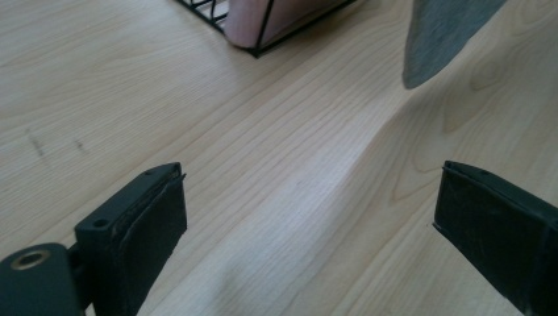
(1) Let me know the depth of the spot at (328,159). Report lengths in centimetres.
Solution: 18.3 centimetres
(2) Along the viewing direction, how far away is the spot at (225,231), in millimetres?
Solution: 157 millimetres
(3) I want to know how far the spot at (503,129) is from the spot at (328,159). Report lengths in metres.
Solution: 0.130 metres
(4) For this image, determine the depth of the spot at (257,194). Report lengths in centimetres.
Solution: 16.9 centimetres
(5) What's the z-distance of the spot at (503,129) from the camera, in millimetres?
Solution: 200 millimetres
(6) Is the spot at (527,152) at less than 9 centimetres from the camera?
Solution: No
